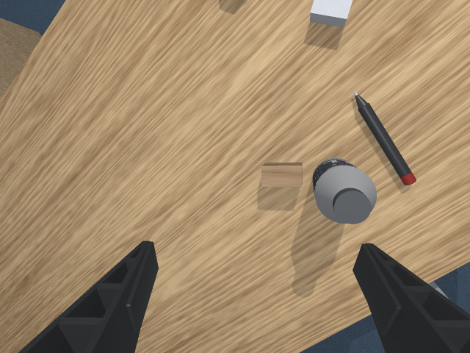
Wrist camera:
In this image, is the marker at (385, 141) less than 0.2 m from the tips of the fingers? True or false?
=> false
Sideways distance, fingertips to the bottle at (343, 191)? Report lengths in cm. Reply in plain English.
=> The lateral offset of the bottle at (343, 191) from the gripper fingertips is 8.8 cm right.
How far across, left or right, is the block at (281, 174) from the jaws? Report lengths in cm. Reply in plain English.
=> Measured left/right from the fingertips, the block at (281, 174) sits 5.2 cm right.
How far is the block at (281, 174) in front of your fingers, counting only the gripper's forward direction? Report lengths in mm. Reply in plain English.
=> The block at (281, 174) lies ahead of the gripper tips, along the gripper axis, by 223 mm.
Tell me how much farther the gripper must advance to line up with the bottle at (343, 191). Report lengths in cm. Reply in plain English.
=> The bottle at (343, 191) lies ahead of the gripper tips, along the gripper axis, by 12.1 cm.
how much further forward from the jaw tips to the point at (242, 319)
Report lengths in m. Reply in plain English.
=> The remaining forward travel before the fingers are even with the point at (242, 319) is 0.181 m.
